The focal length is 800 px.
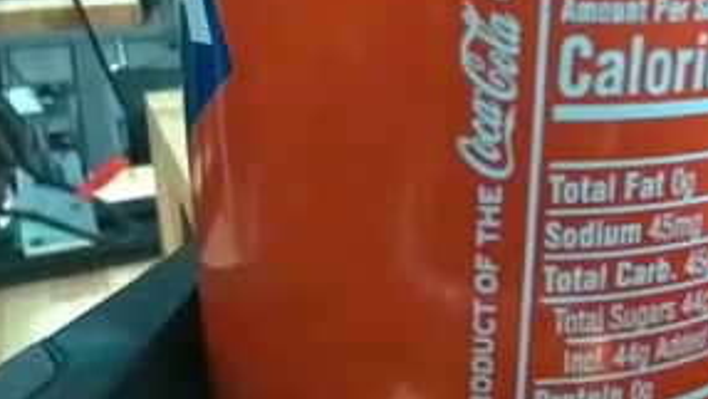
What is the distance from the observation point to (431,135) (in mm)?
60

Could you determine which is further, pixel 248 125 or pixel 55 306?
pixel 55 306

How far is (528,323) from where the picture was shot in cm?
6.4

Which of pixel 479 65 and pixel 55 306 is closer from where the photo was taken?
pixel 479 65

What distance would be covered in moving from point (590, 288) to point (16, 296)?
0.561 m

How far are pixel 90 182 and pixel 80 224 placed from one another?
0.098 meters

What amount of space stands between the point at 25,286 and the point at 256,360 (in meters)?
0.544

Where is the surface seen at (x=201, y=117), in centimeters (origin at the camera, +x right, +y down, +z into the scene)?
(-1.3, -0.7, 7.2)

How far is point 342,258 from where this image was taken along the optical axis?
66 millimetres

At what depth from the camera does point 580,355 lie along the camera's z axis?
0.066m

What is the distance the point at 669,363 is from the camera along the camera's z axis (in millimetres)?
68

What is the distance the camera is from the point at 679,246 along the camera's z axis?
0.064 metres

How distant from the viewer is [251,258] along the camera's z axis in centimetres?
7.1

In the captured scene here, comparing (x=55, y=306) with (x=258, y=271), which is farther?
(x=55, y=306)

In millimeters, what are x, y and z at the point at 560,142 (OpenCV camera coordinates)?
(15, -4, 59)

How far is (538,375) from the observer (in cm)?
6.6

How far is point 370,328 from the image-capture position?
0.221 ft

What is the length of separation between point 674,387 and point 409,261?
0.027 m

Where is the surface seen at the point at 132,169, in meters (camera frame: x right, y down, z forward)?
(-0.200, -0.028, 0.751)

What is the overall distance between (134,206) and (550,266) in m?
0.603
